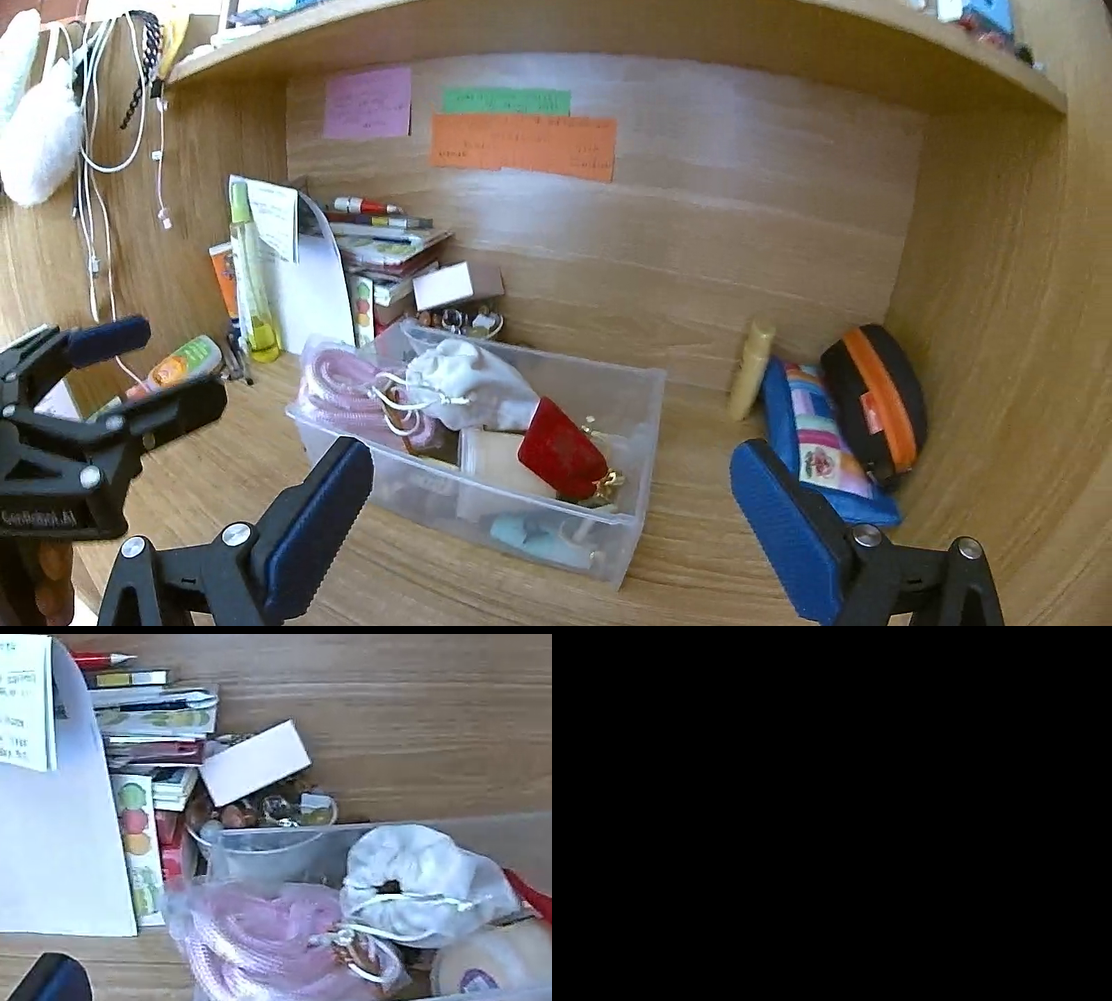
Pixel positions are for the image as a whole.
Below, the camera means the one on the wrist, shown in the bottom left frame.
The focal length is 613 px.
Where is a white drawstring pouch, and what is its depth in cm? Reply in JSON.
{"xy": [414, 878], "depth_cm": 28.2}
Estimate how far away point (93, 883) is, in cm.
37.3
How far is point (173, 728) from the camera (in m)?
0.362
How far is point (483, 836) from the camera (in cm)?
39.5
